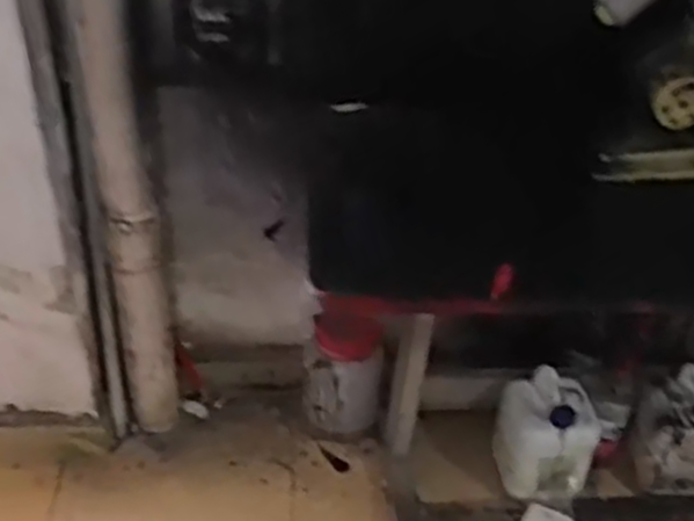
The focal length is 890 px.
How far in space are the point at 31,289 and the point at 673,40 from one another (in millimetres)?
1195

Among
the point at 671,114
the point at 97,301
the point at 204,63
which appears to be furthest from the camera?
the point at 97,301

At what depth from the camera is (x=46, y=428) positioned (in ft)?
6.445

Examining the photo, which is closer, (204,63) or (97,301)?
(204,63)

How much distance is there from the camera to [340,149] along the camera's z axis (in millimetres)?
1667

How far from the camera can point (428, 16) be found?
1.604 m

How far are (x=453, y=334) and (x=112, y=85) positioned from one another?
1125mm

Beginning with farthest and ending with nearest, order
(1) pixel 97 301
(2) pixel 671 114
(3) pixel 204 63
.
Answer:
(1) pixel 97 301 → (3) pixel 204 63 → (2) pixel 671 114

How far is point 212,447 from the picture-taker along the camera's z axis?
6.721ft

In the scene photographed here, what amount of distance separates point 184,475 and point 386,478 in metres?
0.453

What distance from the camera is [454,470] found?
193.9cm

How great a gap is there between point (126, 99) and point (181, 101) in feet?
0.460

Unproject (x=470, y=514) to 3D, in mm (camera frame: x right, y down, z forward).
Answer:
(273, 559, 1905)

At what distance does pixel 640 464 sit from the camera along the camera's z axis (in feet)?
6.442

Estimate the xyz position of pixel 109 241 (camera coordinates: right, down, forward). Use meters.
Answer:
(-0.462, -0.031, 1.751)

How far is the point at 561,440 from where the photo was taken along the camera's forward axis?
5.877ft

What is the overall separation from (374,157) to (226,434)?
2.668 ft

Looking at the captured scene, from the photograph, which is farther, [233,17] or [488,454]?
[488,454]

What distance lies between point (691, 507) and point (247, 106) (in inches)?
50.24

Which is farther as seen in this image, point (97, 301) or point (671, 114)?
point (97, 301)

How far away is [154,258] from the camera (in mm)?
1748

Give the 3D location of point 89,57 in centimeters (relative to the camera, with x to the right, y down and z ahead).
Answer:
(-41.5, -32.3, 148.3)

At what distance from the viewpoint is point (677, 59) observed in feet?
4.693
